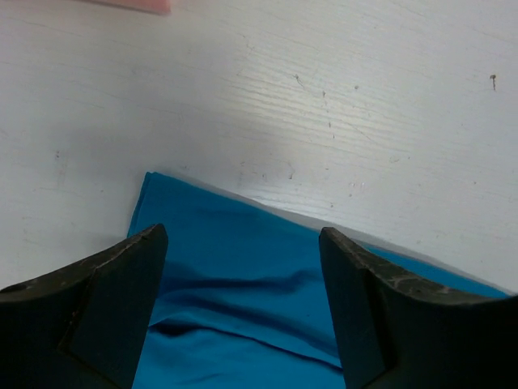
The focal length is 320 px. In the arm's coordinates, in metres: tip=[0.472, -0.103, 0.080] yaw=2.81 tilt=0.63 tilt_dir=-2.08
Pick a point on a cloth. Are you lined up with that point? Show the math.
Cloth: at (241, 316)
Where the gripper would land if lowered vertically: (233, 199)
Gap right in the image ≈ 0.004 m
Gap up in the image ≈ -0.089 m
Image right, in the arm's axes = (cos(yaw), sin(yaw)) = (cos(2.81), sin(2.81)) = (-0.946, 0.326)
Image up, in the arm's axes = (-sin(yaw), cos(yaw)) = (-0.326, -0.946)
Move = gap right × image right + gap up × image up = 0.004 × (-0.946, 0.326) + (-0.089) × (-0.326, -0.946) = (0.025, 0.085) m
New position = tip + move = (0.472, -0.103) + (0.025, 0.085) = (0.497, -0.018) m
Length of the move = √(0.025² + 0.085²) = 0.089 m
Lined up (within 0.02 m)? 0.089 ≥ 0.02, so no
